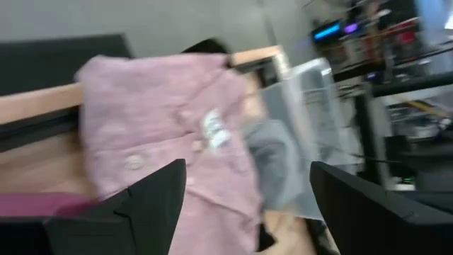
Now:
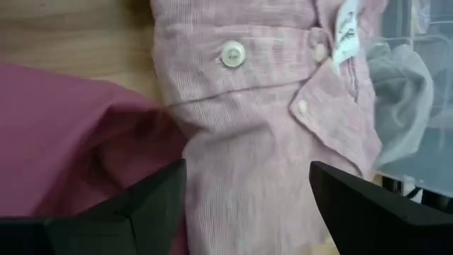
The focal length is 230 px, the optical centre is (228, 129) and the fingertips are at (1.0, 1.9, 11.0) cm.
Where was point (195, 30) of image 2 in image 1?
[110, 153]
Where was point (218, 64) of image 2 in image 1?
[126, 168]
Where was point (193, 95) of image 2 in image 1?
[112, 189]
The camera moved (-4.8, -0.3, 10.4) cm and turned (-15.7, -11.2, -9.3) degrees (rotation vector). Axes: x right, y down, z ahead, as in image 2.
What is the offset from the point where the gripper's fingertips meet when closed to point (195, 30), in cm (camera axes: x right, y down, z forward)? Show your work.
In image 1: (110, 153)
Lens distortion: small
Without the rotation = (110, 153) rotated by (15.7, 11.2, 9.3) degrees = (163, 75)
Disparity in y = 75 − 30 = 45 px
Pixels from centre = 75 − 129 = -54 px
Depth = (focal length × move down − pixels from centre × move ahead) ÷ disparity = (230 × (-0.3) − (-54) × 10.4) ÷ 45 = (-69 − (-561.6)) ÷ 45 = 492.6 ÷ 45 = 10.9 cm
Right of the camera = (x − centre x) × depth ÷ focal length = (195 − 228) × 10.9 ÷ 230 = -1.6 cm
Down from the camera = (y − centre y) × depth ÷ focal length = (30 − 129) × 10.9 ÷ 230 = -4.7 cm
From the fingertips = (right, down, depth) − fingertips = (-1.6, -4.7, 10.9) − (1.0, 1.9, 11.0) = (-2.6, -6.6, -0.1) cm
Is that point where the fingertips would close? no
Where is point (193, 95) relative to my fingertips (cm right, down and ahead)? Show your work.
In image 1: (112, 189)
Lens distortion: small, but there's too little parallax to triangulate reliably
Depth by eye ≈ 11.0 cm
Right of the camera = (x − centre x) × depth ÷ focal length = (193 − 228) × 11.0 ÷ 230 = -1.7 cm
Down from the camera = (y − centre y) × depth ÷ focal length = (95 − 129) × 11.0 ÷ 230 = -1.6 cm
From the fingertips = (right, down, depth) − fingertips = (-1.7, -1.6, 11.0) − (1.0, 1.9, 11.0) = (-2.7, -3.5, 0.0) cm
Is that point where the fingertips would close? no
